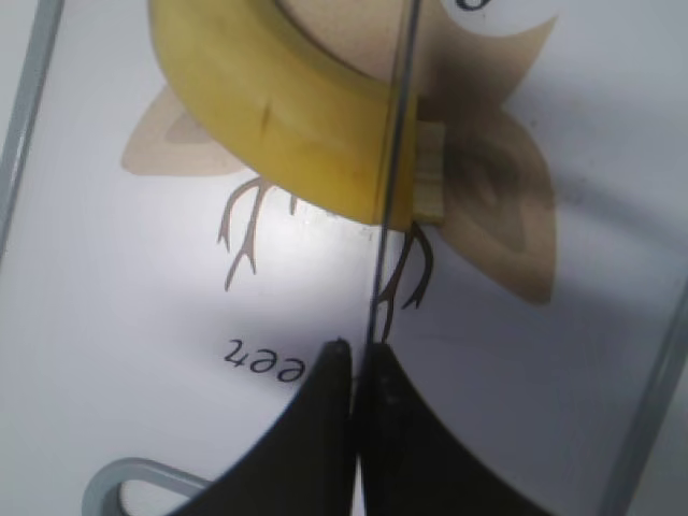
Do you see a banana anywhere? Write 1 for yes and 0 for no. 1
I want to know how far the surface at (x=410, y=372) is from the camera. 16.4 cm
